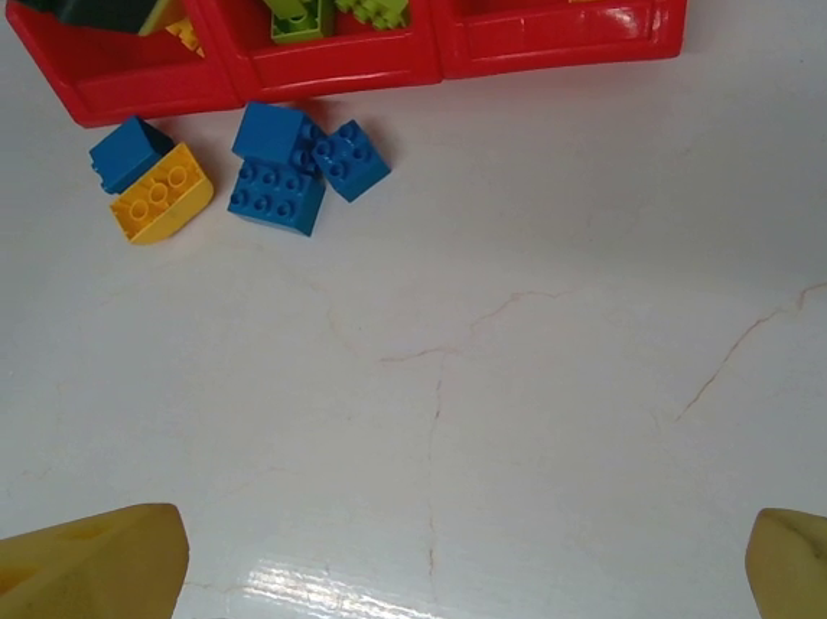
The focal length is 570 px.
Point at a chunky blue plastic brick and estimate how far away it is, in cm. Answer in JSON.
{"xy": [136, 145], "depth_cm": 34.0}
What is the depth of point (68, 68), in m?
0.345
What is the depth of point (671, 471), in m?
0.277
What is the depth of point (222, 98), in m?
0.334
